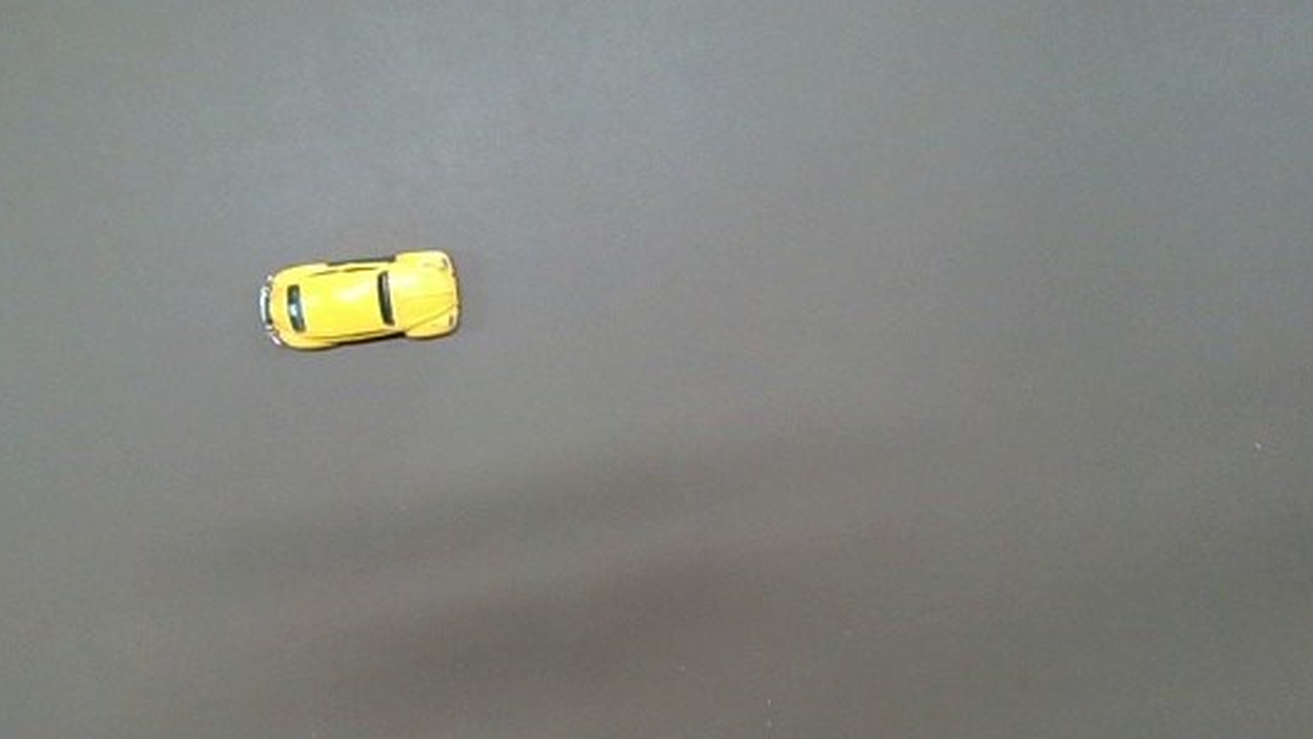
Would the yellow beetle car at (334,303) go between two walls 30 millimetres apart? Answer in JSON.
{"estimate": false}

